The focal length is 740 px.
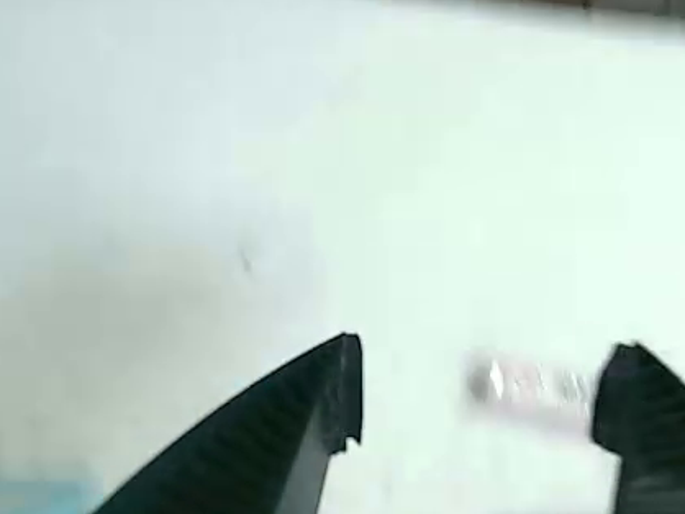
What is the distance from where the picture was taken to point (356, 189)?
0.363 metres

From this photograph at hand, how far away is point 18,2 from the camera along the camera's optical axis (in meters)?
0.429

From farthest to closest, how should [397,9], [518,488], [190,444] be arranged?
[397,9], [518,488], [190,444]

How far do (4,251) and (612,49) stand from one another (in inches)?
12.81

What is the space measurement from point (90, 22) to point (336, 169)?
170mm

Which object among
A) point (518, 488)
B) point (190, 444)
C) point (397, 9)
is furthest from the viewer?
point (397, 9)

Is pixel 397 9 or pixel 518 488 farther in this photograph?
pixel 397 9

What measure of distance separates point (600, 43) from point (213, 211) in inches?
8.90

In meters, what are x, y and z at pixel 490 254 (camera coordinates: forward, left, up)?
(0.343, -0.069, 0.001)

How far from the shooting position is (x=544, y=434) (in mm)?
307

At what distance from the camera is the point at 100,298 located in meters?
0.347

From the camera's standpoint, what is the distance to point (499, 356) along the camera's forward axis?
0.322 m

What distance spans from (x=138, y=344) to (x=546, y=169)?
20.9cm

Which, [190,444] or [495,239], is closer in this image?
[190,444]

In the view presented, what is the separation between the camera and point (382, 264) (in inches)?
13.55

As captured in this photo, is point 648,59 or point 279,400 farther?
point 648,59

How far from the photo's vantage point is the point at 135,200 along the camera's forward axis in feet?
1.210

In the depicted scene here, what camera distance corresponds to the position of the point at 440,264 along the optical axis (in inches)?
13.48

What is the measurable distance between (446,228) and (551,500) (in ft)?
0.419

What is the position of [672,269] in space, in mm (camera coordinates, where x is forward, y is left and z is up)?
(336, -152, -6)

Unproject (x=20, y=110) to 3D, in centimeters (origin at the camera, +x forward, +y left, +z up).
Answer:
(39.7, 16.7, 7.7)

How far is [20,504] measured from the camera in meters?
0.310

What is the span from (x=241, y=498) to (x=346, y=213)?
269mm
